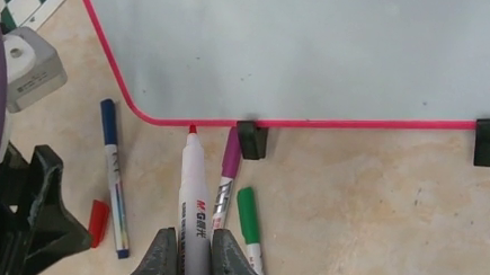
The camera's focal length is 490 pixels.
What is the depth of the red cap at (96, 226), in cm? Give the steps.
Physical span ≈ 4.0 cm
Opposite edges: (92, 247), (102, 202)
Span in pixels = √((102 − 92)² + (247 − 202)²) = 46 px
Distance from the camera = focal length × physical span ÷ span in pixels = 490 × 4.0 ÷ 46 = 42.6 cm
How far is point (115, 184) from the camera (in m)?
0.419
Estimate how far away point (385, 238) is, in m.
0.325
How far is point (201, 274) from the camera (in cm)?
10.5
